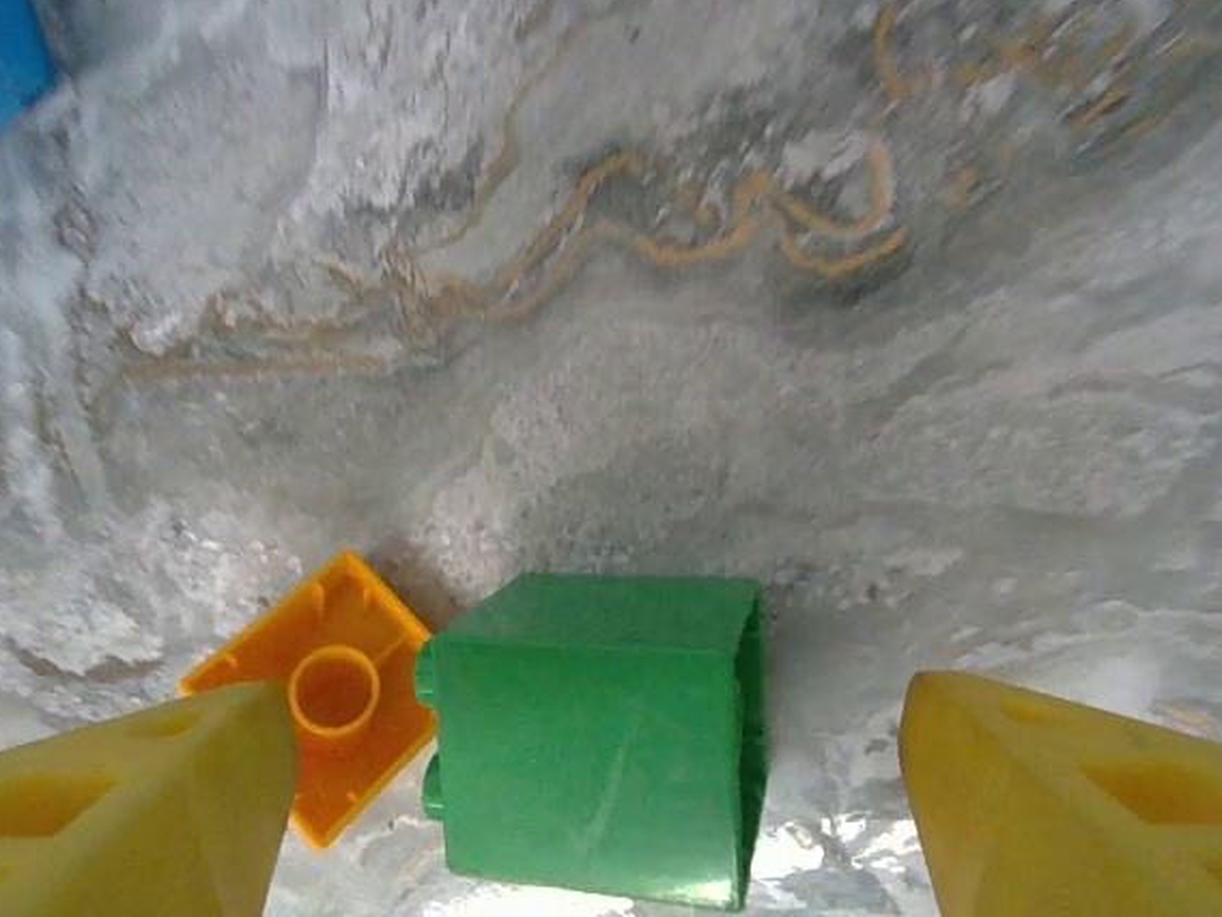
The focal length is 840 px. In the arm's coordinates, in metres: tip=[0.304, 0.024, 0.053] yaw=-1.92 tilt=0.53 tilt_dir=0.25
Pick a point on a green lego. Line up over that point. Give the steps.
Green lego: pixel (588, 756)
Going straight down, the gripper lands at: (616, 699)
Error right in the image ≈ -0.004 m
Error up in the image ≈ -0.008 m
Image right, in the arm's axes = (cos(yaw), sin(yaw)) = (cos(-1.92), sin(-1.92)) = (-0.342, -0.940)
Image up, in the arm's axes = (-sin(yaw), cos(yaw)) = (0.940, -0.342)
Move = error right × image right + error up × image up = -0.004 × (-0.342, -0.940) + (-0.008) × (0.940, -0.342) = (-0.006, 0.006) m
New position = tip + move = (0.304, 0.024) + (-0.006, 0.006) = (0.298, 0.030) m
Length of the move = √((-0.006)² + 0.006²) = 0.008 m
Lined up before moving (within 0.02 m)? 0.008 < 0.02, so yes
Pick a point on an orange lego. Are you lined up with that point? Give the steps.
Orange lego: pixel (330, 713)
Going straight down, the gripper lands at: (616, 699)
Error right in the image ≈ -0.051 m
Error up in the image ≈ -0.012 m
Image right, in the arm's axes = (cos(yaw), sin(yaw)) = (cos(-1.92), sin(-1.92)) = (-0.342, -0.940)
Image up, in the arm's axes = (-sin(yaw), cos(yaw)) = (0.940, -0.342)
Move = error right × image right + error up × image up = -0.051 × (-0.342, -0.940) + (-0.012) × (0.940, -0.342) = (0.006, 0.052) m
New position = tip + move = (0.304, 0.024) + (0.006, 0.052) = (0.310, 0.076) m
Length of the move = √(0.006² + 0.052²) = 0.052 m
Lined up (within 0.02 m)? 0.052 ≥ 0.02, so no
